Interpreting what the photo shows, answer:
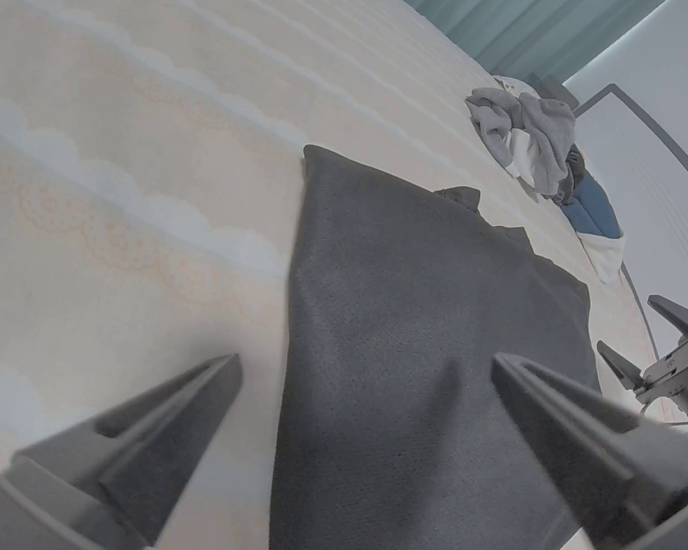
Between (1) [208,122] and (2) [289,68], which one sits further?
(2) [289,68]

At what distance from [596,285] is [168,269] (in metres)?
0.636

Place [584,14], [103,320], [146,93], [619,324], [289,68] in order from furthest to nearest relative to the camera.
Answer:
[584,14], [619,324], [289,68], [146,93], [103,320]

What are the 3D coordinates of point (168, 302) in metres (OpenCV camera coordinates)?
(-0.055, 0.010, 0.085)

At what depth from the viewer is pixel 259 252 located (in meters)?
0.111

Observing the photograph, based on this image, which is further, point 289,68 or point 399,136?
point 399,136

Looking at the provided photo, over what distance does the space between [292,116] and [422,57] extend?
0.405m

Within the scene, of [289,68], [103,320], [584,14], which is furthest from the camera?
[584,14]

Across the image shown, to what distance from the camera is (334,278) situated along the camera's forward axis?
12.0cm

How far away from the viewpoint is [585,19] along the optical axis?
0.818 m

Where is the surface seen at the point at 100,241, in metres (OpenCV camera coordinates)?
(-0.078, -0.008, 0.078)

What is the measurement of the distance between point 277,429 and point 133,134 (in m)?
0.122

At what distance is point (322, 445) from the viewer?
9.1cm

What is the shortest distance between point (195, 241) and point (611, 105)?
5.395 feet

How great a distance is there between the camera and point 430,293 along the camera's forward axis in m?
0.143

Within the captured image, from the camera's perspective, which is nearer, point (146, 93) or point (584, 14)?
point (146, 93)

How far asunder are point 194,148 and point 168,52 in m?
0.072

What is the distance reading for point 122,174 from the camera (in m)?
0.088

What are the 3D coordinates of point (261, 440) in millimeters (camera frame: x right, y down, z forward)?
(-26, 53, 87)

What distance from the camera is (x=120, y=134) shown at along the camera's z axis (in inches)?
3.55

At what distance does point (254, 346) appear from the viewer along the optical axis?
0.319 feet

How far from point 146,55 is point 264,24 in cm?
11.5

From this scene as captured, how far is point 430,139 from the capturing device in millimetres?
247
